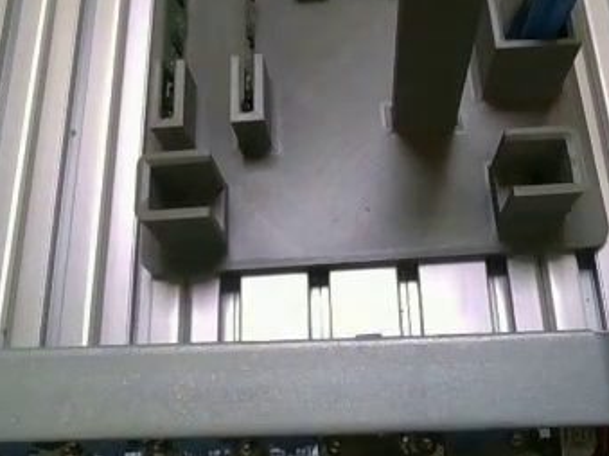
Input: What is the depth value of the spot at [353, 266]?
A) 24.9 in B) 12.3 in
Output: B
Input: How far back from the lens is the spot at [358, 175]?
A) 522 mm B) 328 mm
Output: B
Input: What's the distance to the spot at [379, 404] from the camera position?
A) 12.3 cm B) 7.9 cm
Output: A
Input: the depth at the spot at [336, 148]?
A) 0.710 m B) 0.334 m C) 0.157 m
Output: B
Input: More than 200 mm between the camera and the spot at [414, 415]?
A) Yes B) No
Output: B
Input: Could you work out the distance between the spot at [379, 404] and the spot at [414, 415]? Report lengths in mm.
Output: 6 mm
